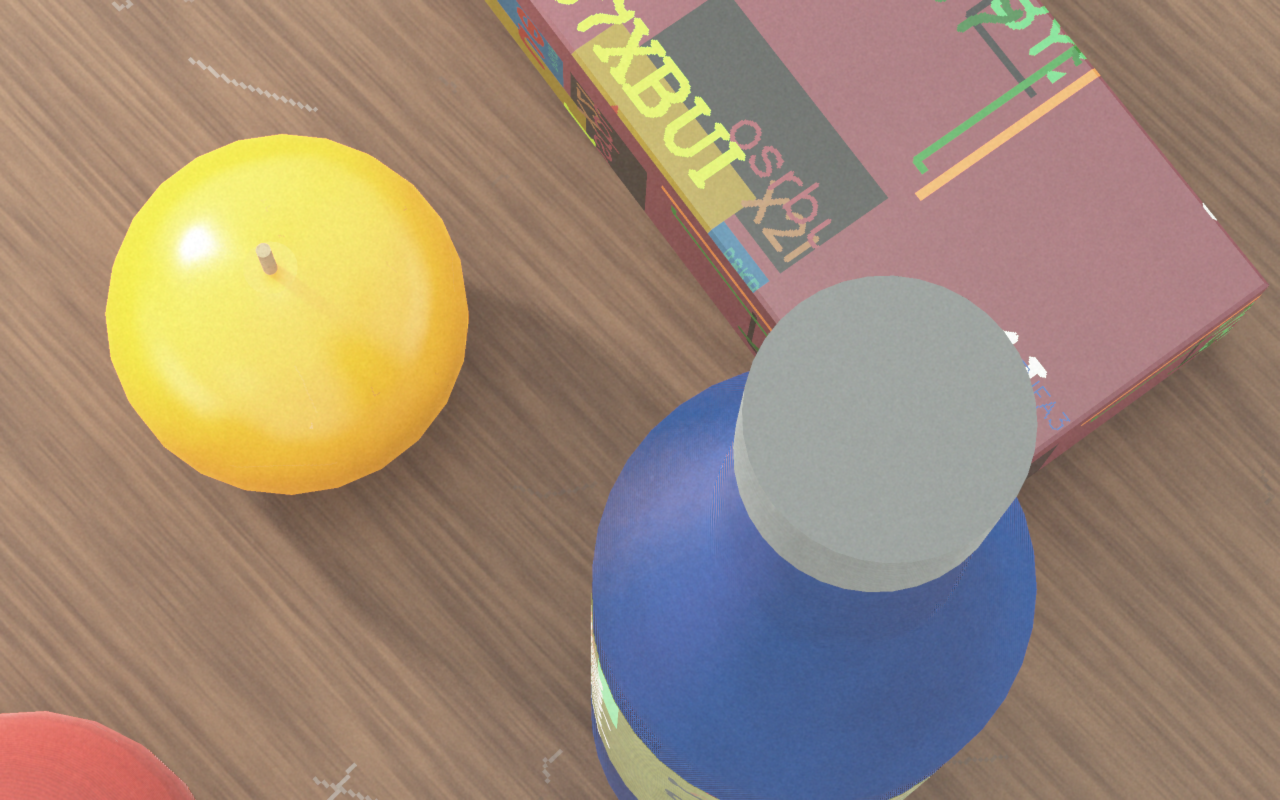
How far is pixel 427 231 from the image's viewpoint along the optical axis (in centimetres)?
47.1

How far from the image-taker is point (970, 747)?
49.7 cm

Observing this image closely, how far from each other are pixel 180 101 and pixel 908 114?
142 millimetres

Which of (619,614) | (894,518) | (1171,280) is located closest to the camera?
(894,518)

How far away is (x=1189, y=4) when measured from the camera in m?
0.533

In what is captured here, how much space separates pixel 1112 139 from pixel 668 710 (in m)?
0.182

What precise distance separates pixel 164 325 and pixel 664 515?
0.146 m

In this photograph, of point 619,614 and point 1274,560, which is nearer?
point 619,614

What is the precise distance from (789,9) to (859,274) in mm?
52

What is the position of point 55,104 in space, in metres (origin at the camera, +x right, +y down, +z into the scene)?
(-0.113, -0.057, 0.523)

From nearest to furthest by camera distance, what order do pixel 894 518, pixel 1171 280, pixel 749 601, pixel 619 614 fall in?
pixel 894 518, pixel 749 601, pixel 619 614, pixel 1171 280

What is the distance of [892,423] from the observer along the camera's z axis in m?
0.273

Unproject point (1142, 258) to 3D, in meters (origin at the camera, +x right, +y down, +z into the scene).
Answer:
(0.090, -0.025, 0.484)

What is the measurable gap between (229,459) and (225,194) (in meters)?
0.046

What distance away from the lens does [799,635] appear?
31.7 centimetres

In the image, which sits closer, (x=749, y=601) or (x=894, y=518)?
(x=894, y=518)

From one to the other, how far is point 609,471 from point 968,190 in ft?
0.281

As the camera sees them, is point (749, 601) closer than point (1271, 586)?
Yes

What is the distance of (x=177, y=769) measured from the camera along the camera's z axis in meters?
0.493

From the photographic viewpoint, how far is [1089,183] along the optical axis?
487mm

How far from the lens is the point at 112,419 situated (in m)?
0.508

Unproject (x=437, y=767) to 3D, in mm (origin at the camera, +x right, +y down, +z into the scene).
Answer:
(-37, 67, 494)

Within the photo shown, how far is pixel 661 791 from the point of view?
413 millimetres
